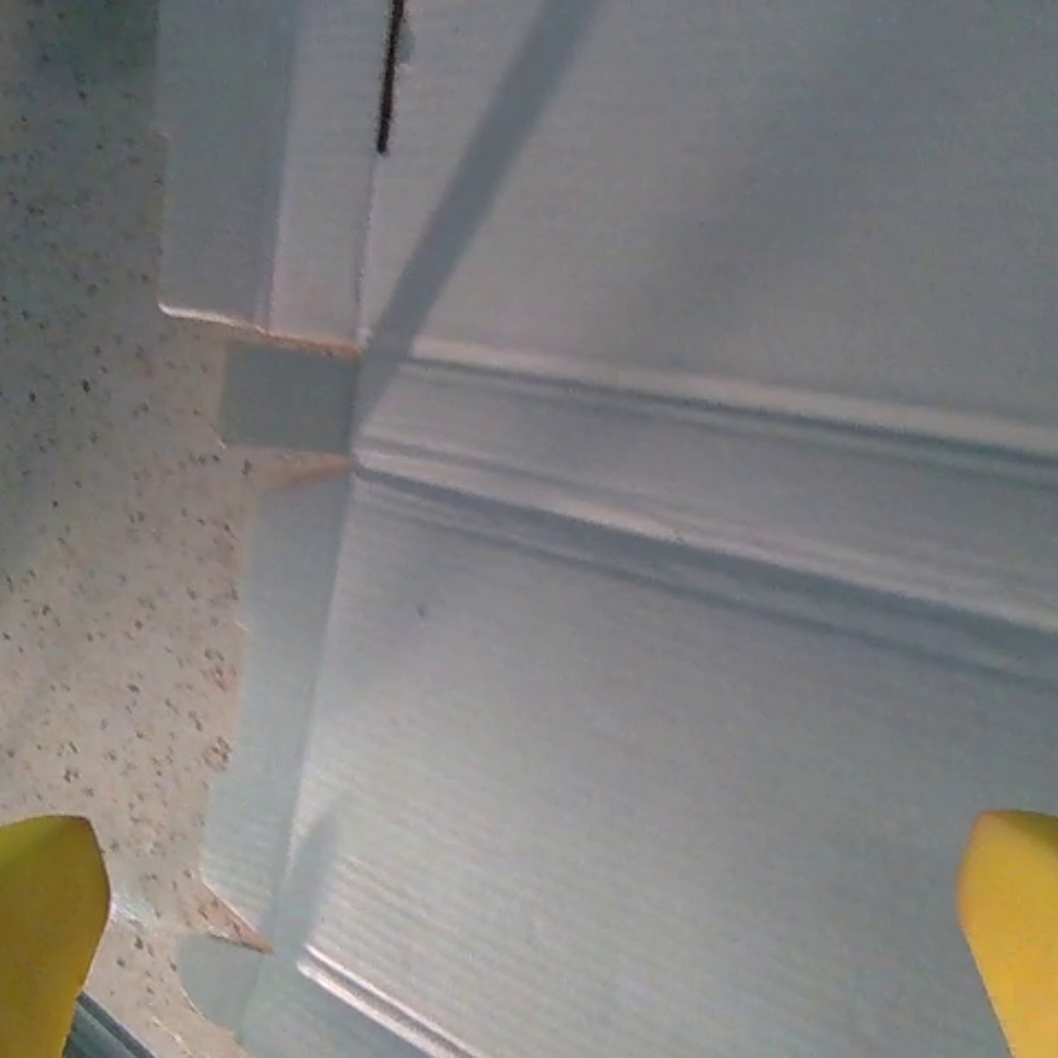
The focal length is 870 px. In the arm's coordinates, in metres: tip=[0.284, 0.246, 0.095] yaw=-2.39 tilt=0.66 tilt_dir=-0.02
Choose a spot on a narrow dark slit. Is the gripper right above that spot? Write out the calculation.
Narrow dark slit: at (389, 111)
Spot straight below the gripper: (740, 706)
Offset right in the picture ~ -0.080 m
Offset up in the picture ~ 0.132 m
Picture right, in the arm's axes = (cos(yaw), sin(yaw)) = (cos(-2.39), sin(-2.39)) = (-0.731, -0.683)
Picture up, in the arm's axes = (-sin(yaw), cos(yaw)) = (0.683, -0.731)
Move = offset right * picture right + offset up * picture up = -0.080 * (-0.731, -0.683) + 0.132 * (0.683, -0.731) = (0.149, -0.042) m
Goal = tip + move = (0.284, 0.246) + (0.149, -0.042) = (0.433, 0.204) m
Distance to move = sqrt(0.149**2 + (-0.042)**2) = 0.155 m
Lined up (within 0.02 m)? 0.155 >= 0.02, so no
